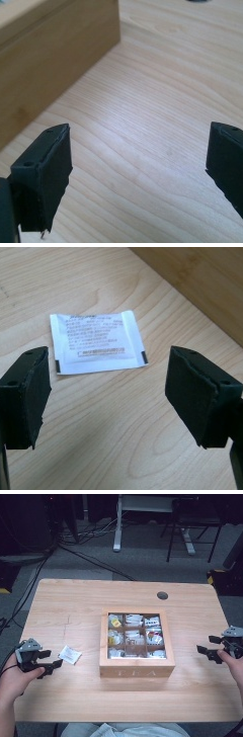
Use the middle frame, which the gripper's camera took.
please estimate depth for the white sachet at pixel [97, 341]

0.168 m

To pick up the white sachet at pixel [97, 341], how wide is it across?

0.067 m

